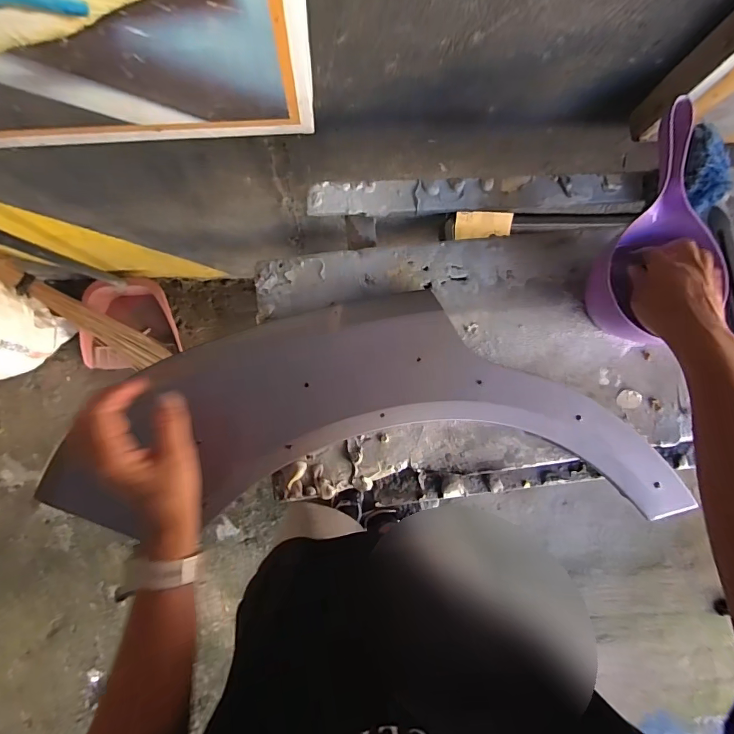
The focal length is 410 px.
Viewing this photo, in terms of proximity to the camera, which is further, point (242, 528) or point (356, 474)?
point (242, 528)

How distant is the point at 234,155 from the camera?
2.408 ft

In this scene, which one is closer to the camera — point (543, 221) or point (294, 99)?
point (294, 99)

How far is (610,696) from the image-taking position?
1.45 meters

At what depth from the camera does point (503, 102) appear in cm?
64.0

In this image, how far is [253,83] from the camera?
511 millimetres

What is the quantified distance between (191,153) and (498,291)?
1.852 ft

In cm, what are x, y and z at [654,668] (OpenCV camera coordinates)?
(97.8, 102.7, 141.2)

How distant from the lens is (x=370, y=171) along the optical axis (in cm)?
80.7

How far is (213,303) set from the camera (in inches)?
56.92

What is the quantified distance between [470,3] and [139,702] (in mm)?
758

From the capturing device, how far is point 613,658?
4.799ft

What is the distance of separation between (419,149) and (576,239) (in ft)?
1.09

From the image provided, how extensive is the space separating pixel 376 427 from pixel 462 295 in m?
0.22

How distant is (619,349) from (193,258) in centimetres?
109.9

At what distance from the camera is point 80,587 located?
4.441 ft

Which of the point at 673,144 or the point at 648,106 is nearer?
the point at 673,144

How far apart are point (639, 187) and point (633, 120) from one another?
0.369 feet

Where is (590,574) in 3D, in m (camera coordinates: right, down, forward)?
(0.804, 0.747, 1.492)

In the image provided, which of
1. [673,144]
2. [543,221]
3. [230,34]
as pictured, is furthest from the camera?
[543,221]

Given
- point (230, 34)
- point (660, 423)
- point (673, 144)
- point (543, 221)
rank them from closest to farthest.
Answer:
point (230, 34) → point (673, 144) → point (660, 423) → point (543, 221)

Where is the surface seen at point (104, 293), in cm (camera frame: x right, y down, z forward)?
(-86.0, -24.1, 136.2)

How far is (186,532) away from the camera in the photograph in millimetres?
393
